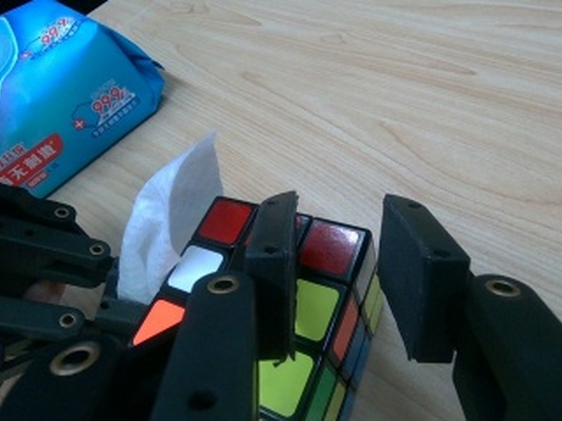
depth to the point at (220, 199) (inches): 4.6
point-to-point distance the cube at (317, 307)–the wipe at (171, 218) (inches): 1.9
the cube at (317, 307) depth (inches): 3.4
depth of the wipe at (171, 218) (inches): 4.2
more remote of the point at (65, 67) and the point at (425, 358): point at (65, 67)
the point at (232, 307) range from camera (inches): 2.5
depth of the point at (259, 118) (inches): 9.5
